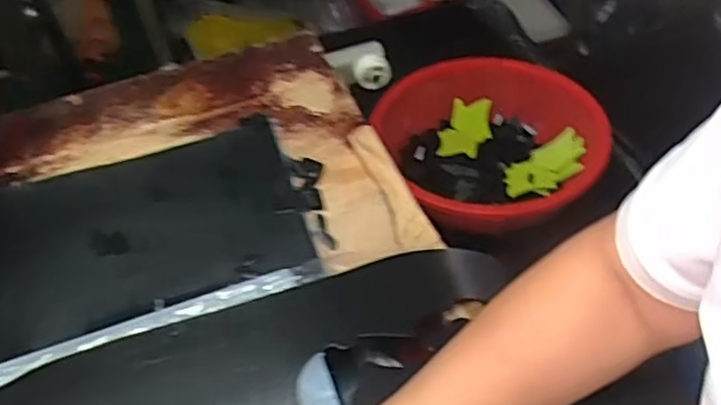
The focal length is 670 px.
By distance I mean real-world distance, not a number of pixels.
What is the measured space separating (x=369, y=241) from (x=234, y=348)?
17.9 cm

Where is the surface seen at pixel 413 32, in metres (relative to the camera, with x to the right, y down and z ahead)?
(0.127, -0.408, 1.612)

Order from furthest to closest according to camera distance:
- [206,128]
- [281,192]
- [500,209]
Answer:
[500,209], [206,128], [281,192]

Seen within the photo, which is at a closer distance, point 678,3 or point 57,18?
point 57,18

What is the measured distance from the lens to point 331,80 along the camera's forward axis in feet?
2.66

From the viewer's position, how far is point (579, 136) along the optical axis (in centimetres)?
121.0

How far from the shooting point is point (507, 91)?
129.6 cm

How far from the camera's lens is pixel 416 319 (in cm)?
53.1

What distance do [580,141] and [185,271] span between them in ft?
2.70

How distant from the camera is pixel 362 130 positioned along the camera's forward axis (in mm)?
725

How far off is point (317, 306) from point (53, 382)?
0.671 ft

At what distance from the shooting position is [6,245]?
2.237ft

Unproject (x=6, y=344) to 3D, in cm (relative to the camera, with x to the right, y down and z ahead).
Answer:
(-32.0, 12.9, 60.8)

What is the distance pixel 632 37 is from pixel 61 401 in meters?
1.83

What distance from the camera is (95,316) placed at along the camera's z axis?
1.989 feet

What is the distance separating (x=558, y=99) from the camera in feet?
4.03

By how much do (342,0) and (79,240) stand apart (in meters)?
1.43

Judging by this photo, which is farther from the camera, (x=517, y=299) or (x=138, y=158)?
(x=138, y=158)

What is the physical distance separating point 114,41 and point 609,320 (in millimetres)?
1656

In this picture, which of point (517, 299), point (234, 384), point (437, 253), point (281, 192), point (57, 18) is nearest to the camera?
point (517, 299)

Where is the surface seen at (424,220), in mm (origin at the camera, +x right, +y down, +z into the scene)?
(60, 17, 633)

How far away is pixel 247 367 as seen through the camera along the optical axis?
0.50 metres
